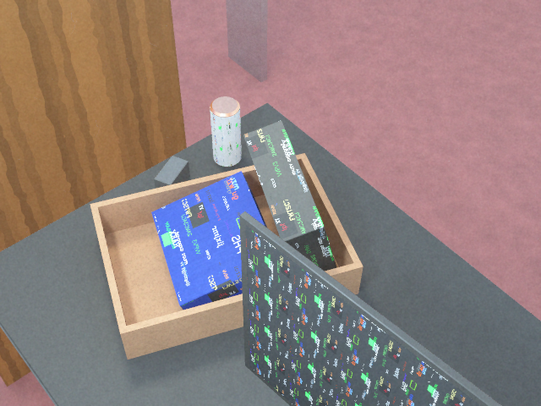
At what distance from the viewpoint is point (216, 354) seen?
3.677 ft

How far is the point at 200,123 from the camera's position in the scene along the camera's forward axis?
9.199ft

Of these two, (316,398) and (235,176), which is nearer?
(316,398)

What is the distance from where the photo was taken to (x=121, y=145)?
1.805 metres

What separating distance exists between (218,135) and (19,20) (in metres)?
0.461

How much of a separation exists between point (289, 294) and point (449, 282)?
1.728 ft

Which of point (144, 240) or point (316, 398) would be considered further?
point (144, 240)

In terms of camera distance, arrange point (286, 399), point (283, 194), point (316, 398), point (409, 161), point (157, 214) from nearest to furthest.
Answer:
point (316, 398)
point (286, 399)
point (283, 194)
point (157, 214)
point (409, 161)

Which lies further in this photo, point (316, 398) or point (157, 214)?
point (157, 214)

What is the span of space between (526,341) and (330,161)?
0.478 metres

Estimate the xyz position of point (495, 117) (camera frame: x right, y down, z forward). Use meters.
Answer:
(0.872, -0.332, 2.842)

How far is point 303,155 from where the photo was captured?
129.6 cm

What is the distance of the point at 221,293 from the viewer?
1119 millimetres

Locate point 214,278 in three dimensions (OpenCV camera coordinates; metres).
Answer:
(-0.086, 0.115, 1.118)

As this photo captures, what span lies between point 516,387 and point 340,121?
1.830m

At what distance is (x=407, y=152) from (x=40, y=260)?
1751 millimetres

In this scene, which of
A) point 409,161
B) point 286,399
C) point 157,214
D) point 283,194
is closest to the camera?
point 286,399

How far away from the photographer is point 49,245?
125.5 cm

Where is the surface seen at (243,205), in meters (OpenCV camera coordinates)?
(-0.043, 0.005, 1.182)

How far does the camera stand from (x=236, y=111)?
1.285 metres

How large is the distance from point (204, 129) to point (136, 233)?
1.548 metres

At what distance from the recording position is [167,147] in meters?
1.928

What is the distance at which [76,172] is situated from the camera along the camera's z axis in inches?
69.26
